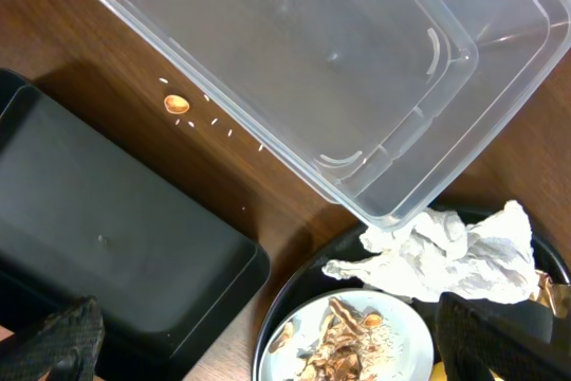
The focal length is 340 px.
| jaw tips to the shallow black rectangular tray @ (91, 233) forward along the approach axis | 8 inches |
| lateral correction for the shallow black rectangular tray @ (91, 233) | Left |
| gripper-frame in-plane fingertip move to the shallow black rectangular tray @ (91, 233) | 7 inches to the left, 4 inches down |
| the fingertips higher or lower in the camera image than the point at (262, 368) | Higher |
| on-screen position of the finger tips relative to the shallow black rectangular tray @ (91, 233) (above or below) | Below |
